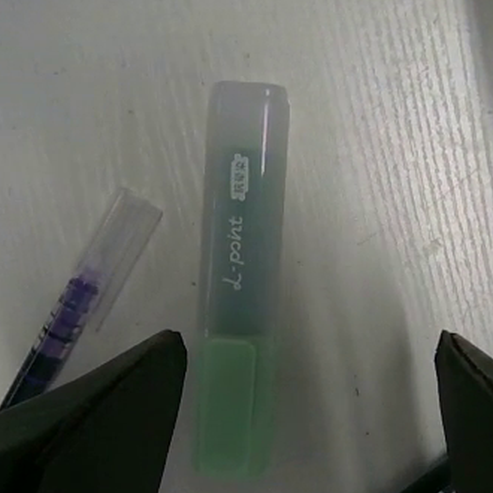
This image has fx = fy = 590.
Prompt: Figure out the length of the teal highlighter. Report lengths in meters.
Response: 0.121 meters.

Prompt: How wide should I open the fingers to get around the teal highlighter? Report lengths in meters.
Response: 0.023 meters.

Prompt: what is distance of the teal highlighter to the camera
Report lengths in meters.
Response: 0.180 meters.

